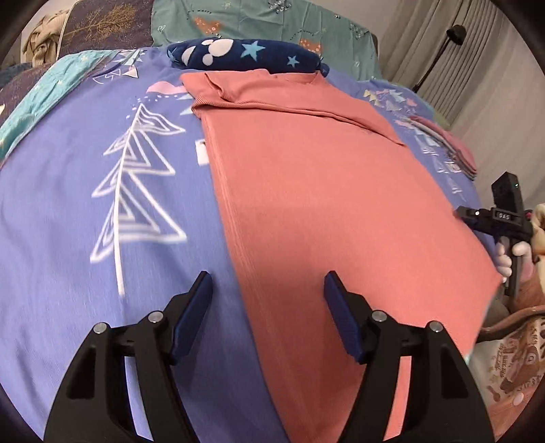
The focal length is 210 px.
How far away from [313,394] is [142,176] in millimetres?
188

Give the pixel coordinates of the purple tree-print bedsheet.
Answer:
(85, 239)

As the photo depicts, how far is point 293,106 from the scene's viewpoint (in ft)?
0.889

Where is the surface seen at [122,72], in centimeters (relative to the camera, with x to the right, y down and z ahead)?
(-35.7, -36.3, 31.0)

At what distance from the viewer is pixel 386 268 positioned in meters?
0.145

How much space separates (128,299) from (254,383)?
8.2 centimetres

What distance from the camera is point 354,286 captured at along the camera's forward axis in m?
0.129

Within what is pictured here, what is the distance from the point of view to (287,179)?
0.170 m

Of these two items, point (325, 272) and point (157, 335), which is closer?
point (157, 335)

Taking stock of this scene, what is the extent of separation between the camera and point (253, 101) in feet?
0.799

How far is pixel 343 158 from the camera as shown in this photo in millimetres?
219

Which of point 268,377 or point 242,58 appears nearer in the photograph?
point 268,377

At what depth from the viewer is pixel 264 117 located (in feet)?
0.729

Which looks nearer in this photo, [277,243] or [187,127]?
[277,243]

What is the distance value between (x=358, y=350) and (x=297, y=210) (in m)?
0.108

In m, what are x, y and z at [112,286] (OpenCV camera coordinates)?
(-0.091, 0.037, 0.092)

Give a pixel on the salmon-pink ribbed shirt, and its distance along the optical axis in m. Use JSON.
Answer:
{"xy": [306, 191], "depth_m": 0.168}

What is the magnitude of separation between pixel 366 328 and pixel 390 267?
9.6 centimetres

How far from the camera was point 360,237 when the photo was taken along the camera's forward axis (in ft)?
0.511
